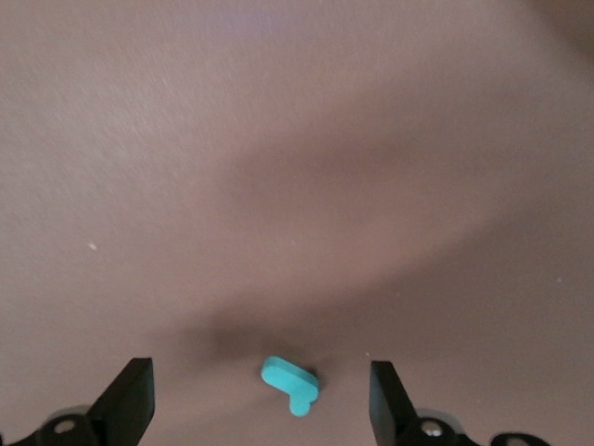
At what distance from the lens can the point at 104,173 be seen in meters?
0.166

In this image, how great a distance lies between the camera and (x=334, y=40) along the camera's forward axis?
0.156 m

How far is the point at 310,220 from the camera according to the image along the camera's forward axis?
0.554ft

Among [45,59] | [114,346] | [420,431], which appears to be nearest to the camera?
[420,431]

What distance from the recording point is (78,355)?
0.182 metres

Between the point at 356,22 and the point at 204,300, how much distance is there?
4.80 inches

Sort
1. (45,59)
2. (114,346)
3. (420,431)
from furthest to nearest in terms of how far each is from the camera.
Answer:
(114,346), (45,59), (420,431)

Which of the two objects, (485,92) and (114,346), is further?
(114,346)

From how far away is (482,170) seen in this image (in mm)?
164

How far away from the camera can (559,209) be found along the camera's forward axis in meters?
0.167

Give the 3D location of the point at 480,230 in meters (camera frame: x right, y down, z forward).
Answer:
(0.072, 0.003, 0.168)

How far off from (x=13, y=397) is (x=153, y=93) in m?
0.146

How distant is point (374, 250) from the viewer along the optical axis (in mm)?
171

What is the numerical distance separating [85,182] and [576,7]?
0.634 feet

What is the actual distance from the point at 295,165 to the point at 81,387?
13.3cm

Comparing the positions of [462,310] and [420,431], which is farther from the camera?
[462,310]

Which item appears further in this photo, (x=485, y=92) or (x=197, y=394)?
(x=197, y=394)

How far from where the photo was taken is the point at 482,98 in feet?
0.521

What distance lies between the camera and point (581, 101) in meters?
0.158

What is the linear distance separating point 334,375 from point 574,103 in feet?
0.464

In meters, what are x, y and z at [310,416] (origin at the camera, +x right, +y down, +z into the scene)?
(0.006, 0.084, 0.185)

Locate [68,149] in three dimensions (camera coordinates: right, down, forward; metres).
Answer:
(-0.089, -0.029, 0.165)

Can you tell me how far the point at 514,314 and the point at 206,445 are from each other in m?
0.143
